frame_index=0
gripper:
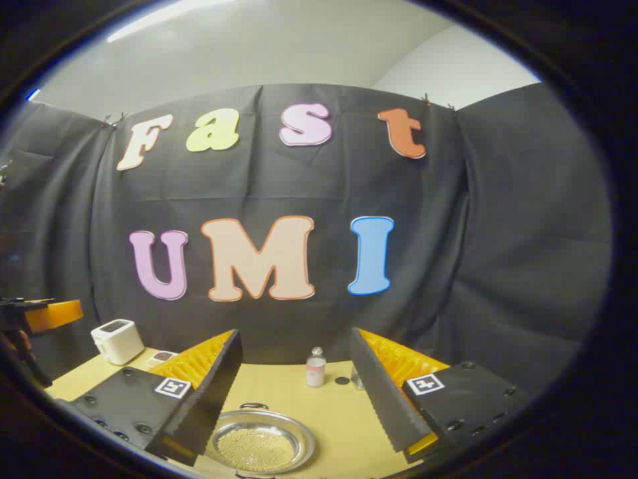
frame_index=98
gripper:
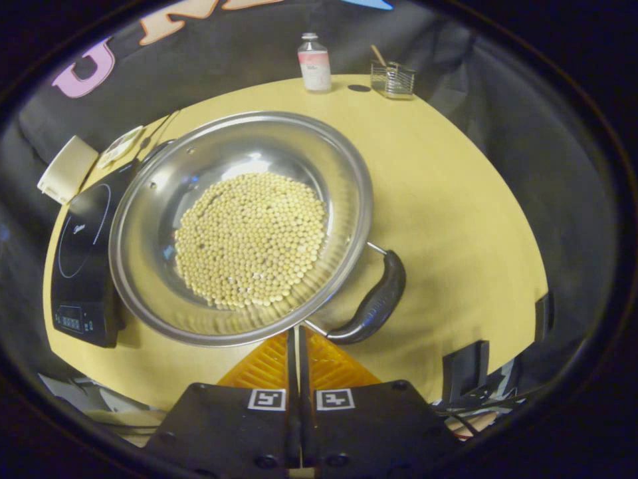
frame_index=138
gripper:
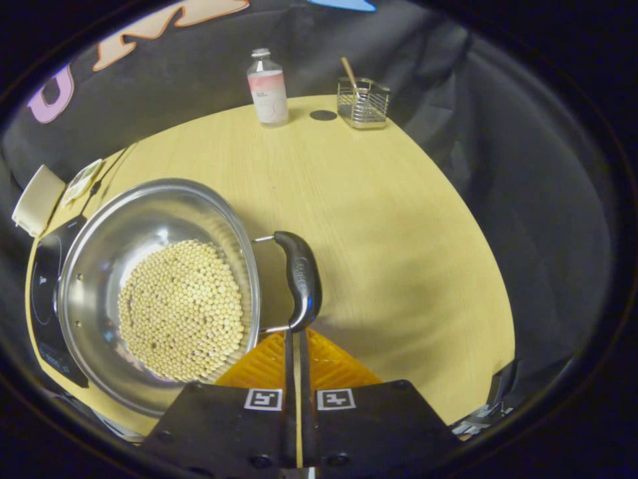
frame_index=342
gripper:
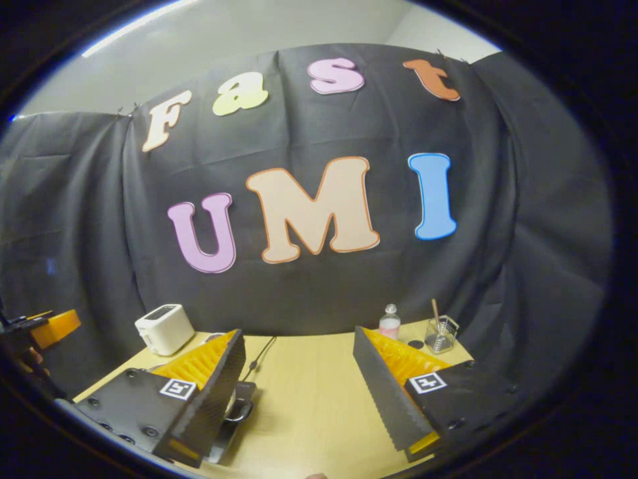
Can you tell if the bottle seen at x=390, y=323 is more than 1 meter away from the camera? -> No.
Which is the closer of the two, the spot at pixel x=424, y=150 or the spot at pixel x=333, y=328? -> The spot at pixel x=424, y=150.
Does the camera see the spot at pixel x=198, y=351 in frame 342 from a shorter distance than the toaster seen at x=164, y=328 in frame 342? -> Yes.
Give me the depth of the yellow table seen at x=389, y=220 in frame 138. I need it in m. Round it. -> 0.25 meters.
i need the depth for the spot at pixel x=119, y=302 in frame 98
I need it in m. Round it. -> 0.19 meters.
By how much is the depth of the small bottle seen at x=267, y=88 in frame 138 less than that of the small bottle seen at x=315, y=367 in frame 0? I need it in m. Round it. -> 0.29 meters.
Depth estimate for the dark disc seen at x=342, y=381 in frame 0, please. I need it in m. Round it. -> 0.61 meters.
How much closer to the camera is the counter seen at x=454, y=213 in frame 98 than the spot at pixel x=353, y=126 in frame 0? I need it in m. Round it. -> 0.46 meters.
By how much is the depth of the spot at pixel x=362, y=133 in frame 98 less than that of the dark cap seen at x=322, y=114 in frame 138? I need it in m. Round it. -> 0.08 meters.
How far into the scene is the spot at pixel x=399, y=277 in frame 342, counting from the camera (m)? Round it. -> 0.67 meters.
